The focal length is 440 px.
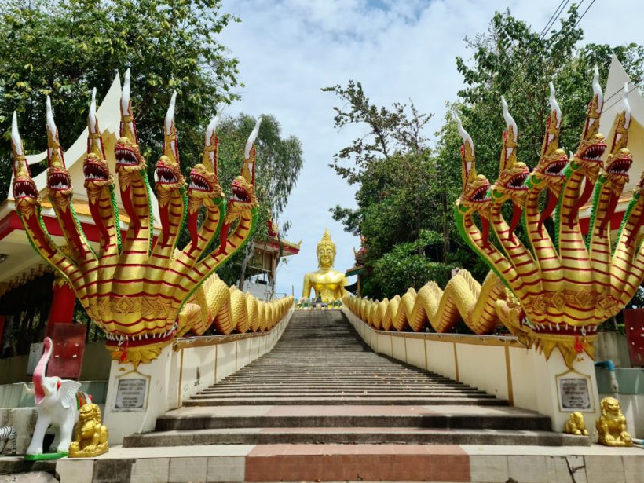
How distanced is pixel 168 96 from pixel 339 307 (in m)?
17.6

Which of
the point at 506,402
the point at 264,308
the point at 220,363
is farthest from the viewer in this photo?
the point at 264,308

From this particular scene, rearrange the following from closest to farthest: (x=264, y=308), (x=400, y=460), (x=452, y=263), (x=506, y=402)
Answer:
(x=400, y=460), (x=506, y=402), (x=264, y=308), (x=452, y=263)

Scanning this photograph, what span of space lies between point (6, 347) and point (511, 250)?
48.0 feet

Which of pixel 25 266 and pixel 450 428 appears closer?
pixel 450 428

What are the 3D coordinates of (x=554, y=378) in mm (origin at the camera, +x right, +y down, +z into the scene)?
(2837, 1674, 5222)

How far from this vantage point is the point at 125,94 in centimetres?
505

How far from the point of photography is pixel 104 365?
788 cm

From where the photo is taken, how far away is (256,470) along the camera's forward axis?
444 cm

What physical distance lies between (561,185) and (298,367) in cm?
690

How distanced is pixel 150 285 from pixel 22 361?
7.79m

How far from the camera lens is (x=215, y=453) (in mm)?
4602

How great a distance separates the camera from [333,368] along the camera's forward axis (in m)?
9.80

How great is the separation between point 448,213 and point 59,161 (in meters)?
14.6

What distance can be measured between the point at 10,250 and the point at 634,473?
995cm

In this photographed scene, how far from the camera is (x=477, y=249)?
18.9 feet

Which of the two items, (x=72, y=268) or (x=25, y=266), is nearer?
(x=72, y=268)

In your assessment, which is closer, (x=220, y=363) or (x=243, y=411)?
(x=243, y=411)

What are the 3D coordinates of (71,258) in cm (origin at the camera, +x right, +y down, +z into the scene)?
(-307, 21, 557)

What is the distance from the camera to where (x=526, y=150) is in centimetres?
1373

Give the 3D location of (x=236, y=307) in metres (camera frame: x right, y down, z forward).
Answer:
(-1.73, 1.34, 9.00)

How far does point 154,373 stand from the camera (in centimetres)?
553

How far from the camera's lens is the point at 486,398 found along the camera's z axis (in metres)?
6.61
